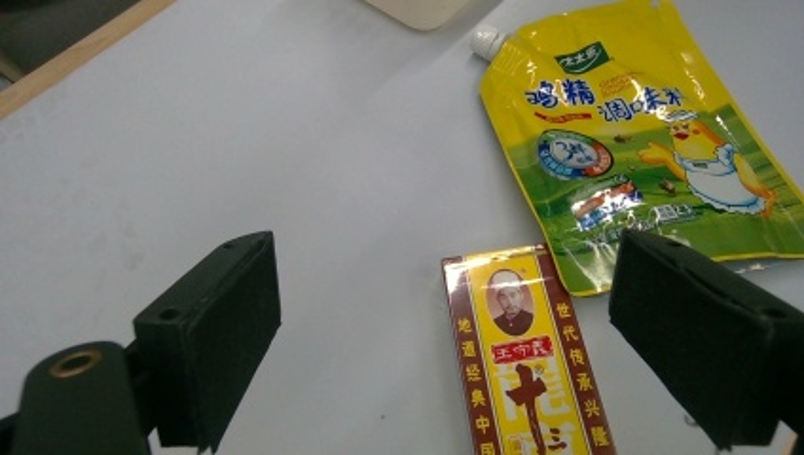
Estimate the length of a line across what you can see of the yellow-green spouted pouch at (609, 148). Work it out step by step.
Real size ≈ 14.7 cm
Opposite edges: (511, 167), (748, 123)
Apparent size = √((748 - 511)² + (167 - 123)²) = 241 px
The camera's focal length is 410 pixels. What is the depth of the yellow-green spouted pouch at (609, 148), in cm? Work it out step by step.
Distance from the camera = focal length × real size / apparent size = 410 × 14.7 / 241 = 25.0 cm
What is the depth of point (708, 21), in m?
0.288
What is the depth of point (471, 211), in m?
0.244
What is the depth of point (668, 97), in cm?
25.1
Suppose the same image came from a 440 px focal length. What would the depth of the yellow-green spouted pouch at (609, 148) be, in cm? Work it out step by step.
Distance from the camera = focal length × real size / apparent size = 440 × 14.7 / 241 = 26.8 cm
